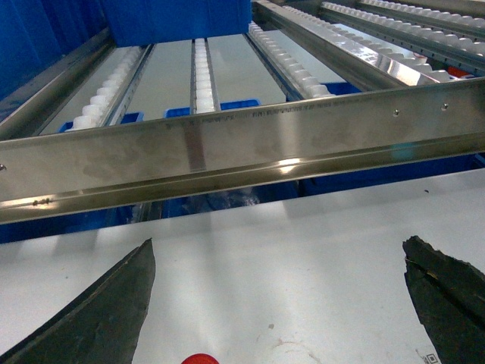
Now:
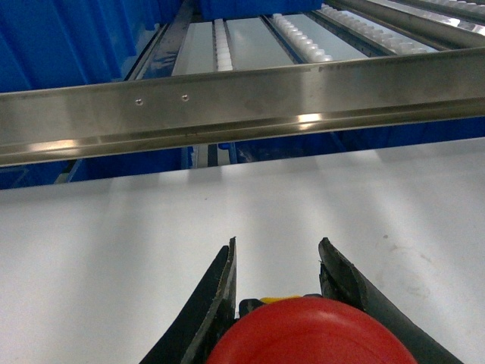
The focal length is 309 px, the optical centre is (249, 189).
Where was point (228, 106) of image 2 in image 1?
[60, 175]
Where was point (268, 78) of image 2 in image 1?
[101, 142]
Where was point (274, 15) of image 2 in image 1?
[196, 40]
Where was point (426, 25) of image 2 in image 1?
[340, 54]
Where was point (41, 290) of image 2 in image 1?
out of view
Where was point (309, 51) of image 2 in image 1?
[199, 91]
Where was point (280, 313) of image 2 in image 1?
on the gripper
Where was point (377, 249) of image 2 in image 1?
[257, 346]
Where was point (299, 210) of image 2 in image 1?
[174, 290]
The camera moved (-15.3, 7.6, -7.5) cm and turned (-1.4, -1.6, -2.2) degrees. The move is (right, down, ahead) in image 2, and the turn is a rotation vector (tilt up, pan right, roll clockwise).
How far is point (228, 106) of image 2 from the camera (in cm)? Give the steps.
Match in image 1: (60, 175)
Lens distortion: small
Corrected for the turn = (60, 175) rotated by (1.4, 1.6, 2.2) degrees = (72, 161)
Disparity in x = 72 - 228 = -156 px
Pixels from centre = 72 - 249 = -177 px
Depth = (focal length · move right - pixels from centre · move ahead) / disparity = (309 · (-15.3) - (-177) · (-7.5)) / (-156) = (-4727.7 - 1327.5) / (-156) = -6055.2 / (-156) = 38.8 cm
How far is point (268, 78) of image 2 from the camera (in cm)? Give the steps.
Match in image 1: (101, 142)
Lens distortion: small
Corrected for the turn = (101, 142) rotated by (1.4, 1.6, 2.2) degrees = (113, 129)
Disparity in x = 113 - 268 = -155 px
Pixels from centre = 113 - 249 = -136 px
Depth = (focal length · move right - pixels from centre · move ahead) / disparity = (309 · (-15.3) - (-136) · (-7.5)) / (-155) = (-4727.7 - 1020) / (-155) = -5747.7 / (-155) = 37.1 cm
